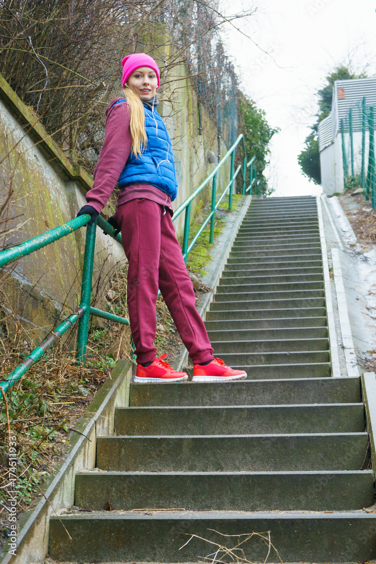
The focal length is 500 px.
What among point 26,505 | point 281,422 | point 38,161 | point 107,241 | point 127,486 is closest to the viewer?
point 26,505

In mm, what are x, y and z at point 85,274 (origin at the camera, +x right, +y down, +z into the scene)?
(-518, -38, 2527)

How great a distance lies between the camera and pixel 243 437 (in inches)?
82.8

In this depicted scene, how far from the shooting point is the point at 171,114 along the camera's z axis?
626 cm

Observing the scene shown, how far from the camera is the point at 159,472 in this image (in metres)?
2.01

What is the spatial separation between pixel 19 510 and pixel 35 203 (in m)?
1.84

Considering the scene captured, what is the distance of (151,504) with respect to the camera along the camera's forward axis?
192 centimetres

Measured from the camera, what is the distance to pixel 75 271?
335 cm

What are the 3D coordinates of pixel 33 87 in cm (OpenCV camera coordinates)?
(-100, -126, 324)

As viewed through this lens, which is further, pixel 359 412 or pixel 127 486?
pixel 359 412

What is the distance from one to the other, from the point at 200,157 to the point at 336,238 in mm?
2831

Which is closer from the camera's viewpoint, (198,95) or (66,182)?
(66,182)

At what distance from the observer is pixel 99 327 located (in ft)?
11.2

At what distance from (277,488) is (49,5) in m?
3.04

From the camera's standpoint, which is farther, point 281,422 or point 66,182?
point 66,182

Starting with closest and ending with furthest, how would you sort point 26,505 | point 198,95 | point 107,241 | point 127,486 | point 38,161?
point 26,505, point 127,486, point 38,161, point 107,241, point 198,95

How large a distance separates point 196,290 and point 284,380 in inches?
101

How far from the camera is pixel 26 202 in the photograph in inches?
112

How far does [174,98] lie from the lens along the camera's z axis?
18.1 ft

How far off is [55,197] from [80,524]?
2117 mm

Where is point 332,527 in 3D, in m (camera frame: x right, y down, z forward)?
(0.47, 0.79, 1.62)

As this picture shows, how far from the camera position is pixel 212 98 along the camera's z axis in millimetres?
8859

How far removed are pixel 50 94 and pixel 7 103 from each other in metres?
0.68
